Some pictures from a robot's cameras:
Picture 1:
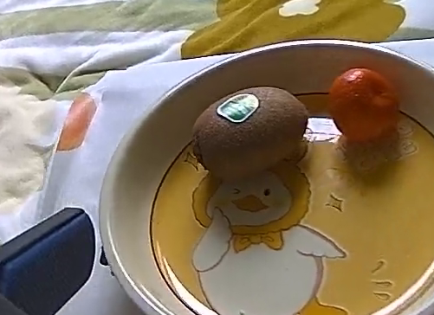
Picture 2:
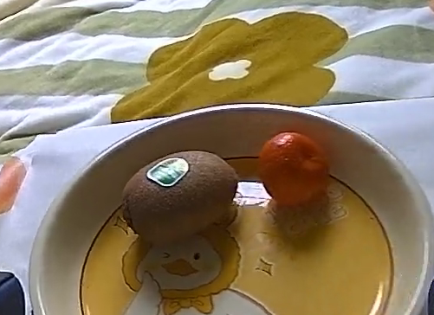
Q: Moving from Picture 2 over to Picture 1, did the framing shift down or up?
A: Down.
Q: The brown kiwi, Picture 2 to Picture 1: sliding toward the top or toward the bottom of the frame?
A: Toward the top.
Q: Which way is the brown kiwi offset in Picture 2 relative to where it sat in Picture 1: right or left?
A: Left.
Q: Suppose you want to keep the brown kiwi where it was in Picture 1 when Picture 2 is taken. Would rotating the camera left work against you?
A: No.
